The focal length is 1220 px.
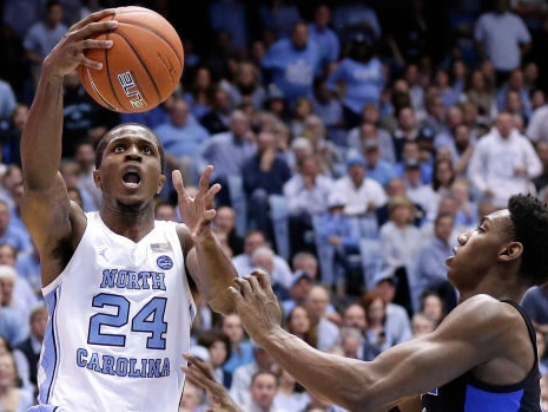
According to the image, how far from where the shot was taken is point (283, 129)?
1331 cm

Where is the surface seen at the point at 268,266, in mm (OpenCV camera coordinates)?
(-53, 545, 11083)

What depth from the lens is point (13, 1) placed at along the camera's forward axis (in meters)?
14.7

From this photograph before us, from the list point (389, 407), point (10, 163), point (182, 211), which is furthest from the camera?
point (10, 163)

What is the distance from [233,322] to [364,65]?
6203 millimetres

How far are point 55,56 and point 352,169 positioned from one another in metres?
8.13

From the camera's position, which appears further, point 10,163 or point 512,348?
point 10,163

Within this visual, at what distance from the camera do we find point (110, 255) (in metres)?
5.11

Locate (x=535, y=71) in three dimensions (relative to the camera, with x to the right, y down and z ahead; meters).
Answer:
(3.61, -1.86, 16.78)

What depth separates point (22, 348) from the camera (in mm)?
9547

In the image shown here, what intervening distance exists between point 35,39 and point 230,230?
3.74 metres

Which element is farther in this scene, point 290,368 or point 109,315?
point 109,315

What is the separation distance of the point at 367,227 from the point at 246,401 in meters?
3.55

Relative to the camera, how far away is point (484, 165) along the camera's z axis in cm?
1403

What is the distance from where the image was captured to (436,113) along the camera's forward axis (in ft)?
50.6

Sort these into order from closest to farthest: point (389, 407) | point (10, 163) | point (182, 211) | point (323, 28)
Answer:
1. point (389, 407)
2. point (182, 211)
3. point (10, 163)
4. point (323, 28)

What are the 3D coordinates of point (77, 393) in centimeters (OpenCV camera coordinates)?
(-78, 75, 489)

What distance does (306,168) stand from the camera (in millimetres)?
12667

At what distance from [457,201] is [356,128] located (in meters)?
2.33

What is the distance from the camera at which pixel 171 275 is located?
515 centimetres

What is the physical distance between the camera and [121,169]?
514 cm

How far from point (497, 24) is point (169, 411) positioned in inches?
507

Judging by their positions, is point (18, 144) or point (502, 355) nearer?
point (502, 355)
